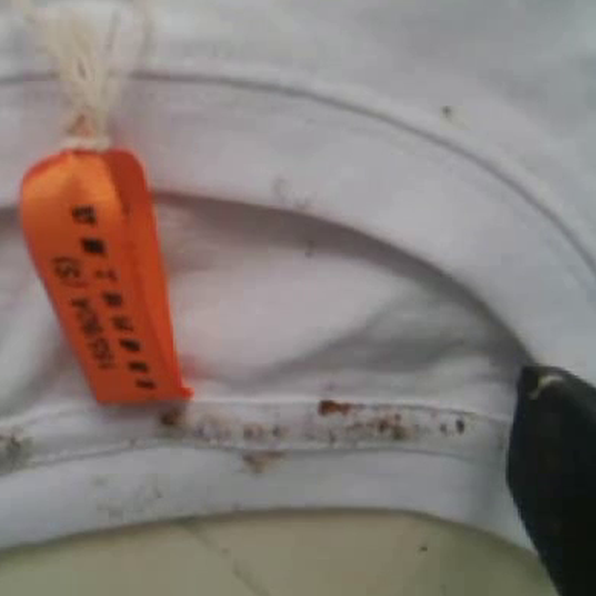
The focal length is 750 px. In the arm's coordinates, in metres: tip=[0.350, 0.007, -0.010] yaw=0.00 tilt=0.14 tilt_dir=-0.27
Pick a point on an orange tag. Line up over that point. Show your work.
Orange tag: at (104, 276)
Spot straight below the gripper: (216, 374)
Gap right in the image ≈ -0.018 m
Gap up in the image ≈ 0.029 m
Image right, in the arm's axes = (cos(yaw), sin(yaw)) = (cos(0.00), sin(0.00)) = (1.000, 0.000)
Image up, in the arm's axes = (-sin(yaw), cos(yaw)) = (0.000, 1.000)
Move = gap right × image right + gap up × image up = -0.018 × (1.000, 0.000) + 0.029 × (0.000, 1.000) = (-0.018, 0.029) m
Goal = tip + move = (0.350, 0.007) + (-0.018, 0.029) = (0.332, 0.036) m
Distance to move = √((-0.018)² + 0.029²) = 0.034 m
Lined up before the move (within 0.02 m)? 0.034 ≥ 0.02, so no
